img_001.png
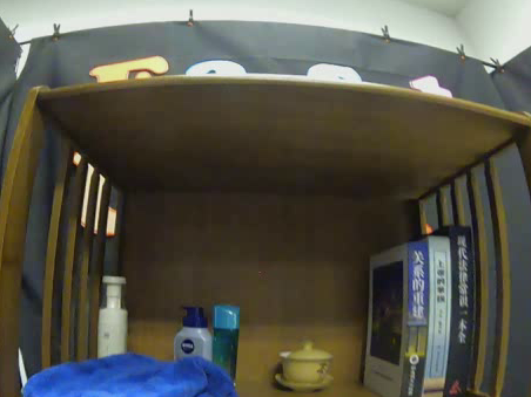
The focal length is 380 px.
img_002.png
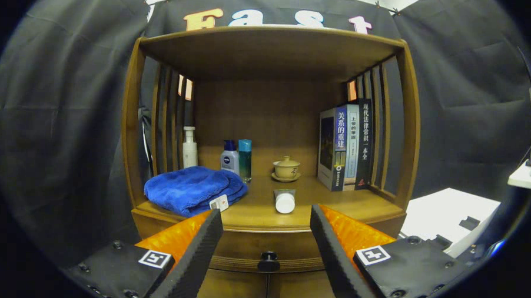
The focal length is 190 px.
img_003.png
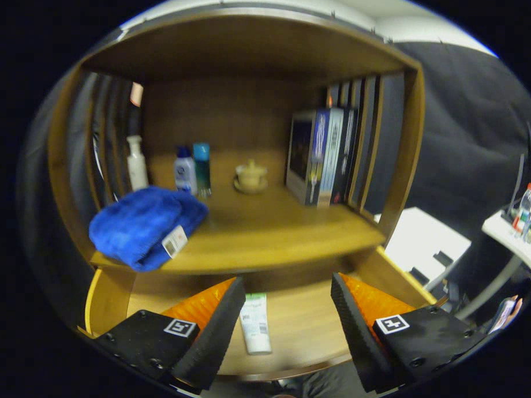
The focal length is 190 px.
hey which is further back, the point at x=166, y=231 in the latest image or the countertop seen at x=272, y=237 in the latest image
Of the point at x=166, y=231 in the latest image and the countertop seen at x=272, y=237 in the latest image, the more remote from the camera is the countertop seen at x=272, y=237 in the latest image.
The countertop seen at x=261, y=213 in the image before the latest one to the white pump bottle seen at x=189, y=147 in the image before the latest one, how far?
The white pump bottle seen at x=189, y=147 in the image before the latest one lies at a distance from the countertop seen at x=261, y=213 in the image before the latest one of about 34.4 cm.
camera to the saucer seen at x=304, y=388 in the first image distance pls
The depth at the saucer seen at x=304, y=388 in the first image is 53.0 cm.
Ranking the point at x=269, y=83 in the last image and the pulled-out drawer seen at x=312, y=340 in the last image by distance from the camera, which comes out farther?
Between the point at x=269, y=83 in the last image and the pulled-out drawer seen at x=312, y=340 in the last image, the object deeper in the scene is the point at x=269, y=83 in the last image.
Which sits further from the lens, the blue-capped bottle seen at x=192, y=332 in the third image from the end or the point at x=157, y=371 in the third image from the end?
Depth comparison of the point at x=157, y=371 in the third image from the end and the blue-capped bottle seen at x=192, y=332 in the third image from the end: the farther is the blue-capped bottle seen at x=192, y=332 in the third image from the end.
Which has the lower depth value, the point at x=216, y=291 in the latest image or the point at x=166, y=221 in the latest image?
Checking the point at x=216, y=291 in the latest image against the point at x=166, y=221 in the latest image, the one with less depth is the point at x=216, y=291 in the latest image.
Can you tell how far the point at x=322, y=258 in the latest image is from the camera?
The distance from the camera to the point at x=322, y=258 in the latest image is 28.6 cm.
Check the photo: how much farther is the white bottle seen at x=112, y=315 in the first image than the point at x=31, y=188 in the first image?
The camera's distance to the white bottle seen at x=112, y=315 in the first image is greater than its distance to the point at x=31, y=188 in the first image by 16.3 cm.
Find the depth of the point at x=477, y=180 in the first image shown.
Relative to the camera, the point at x=477, y=180 in the first image shown sits at a depth of 54.5 cm.
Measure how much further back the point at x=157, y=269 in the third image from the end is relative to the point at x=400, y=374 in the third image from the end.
Compared with the point at x=400, y=374 in the third image from the end, the point at x=157, y=269 in the third image from the end is farther from the lens by 23.2 cm.
